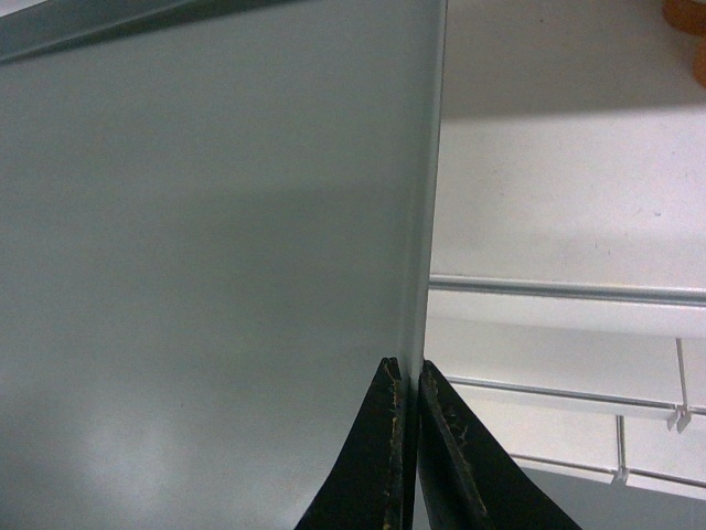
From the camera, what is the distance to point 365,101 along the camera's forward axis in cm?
13.6

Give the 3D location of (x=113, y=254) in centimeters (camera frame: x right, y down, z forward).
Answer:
(-8.8, -0.6, 15.7)

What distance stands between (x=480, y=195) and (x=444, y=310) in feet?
0.276

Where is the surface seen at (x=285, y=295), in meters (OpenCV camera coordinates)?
(-0.021, 0.007, 0.126)

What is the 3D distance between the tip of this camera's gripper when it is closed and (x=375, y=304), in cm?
2.0

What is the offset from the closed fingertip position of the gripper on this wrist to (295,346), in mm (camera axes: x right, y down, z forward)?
(-27, -3, 19)

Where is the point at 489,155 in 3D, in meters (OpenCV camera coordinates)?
(0.093, -0.085, 0.320)

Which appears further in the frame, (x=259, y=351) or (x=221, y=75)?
(x=221, y=75)

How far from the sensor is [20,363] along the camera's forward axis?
0.158 m

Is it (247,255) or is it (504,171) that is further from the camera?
(504,171)

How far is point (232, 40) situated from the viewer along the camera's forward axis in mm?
171

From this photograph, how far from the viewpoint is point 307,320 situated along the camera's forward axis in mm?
121

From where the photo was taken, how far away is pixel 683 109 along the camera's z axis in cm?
29.5

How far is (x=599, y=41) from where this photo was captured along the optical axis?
1.129 ft

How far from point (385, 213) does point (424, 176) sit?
1.4 centimetres

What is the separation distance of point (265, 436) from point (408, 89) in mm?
105

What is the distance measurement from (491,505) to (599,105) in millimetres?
334

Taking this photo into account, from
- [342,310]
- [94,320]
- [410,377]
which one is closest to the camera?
[410,377]

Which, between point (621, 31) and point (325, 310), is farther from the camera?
point (621, 31)

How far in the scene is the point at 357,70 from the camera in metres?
0.142

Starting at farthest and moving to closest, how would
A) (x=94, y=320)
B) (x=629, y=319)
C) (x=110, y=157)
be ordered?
(x=629, y=319) → (x=110, y=157) → (x=94, y=320)

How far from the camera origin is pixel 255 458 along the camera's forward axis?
0.373ft

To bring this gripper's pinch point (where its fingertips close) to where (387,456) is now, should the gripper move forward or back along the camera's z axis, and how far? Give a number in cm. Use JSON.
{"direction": "back", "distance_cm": 3.3}

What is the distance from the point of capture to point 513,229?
28.7 centimetres

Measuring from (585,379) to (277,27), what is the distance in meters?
0.517

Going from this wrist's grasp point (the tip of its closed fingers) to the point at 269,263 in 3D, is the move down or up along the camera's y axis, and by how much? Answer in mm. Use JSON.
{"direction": "up", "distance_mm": 25}

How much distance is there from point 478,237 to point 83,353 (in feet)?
0.750
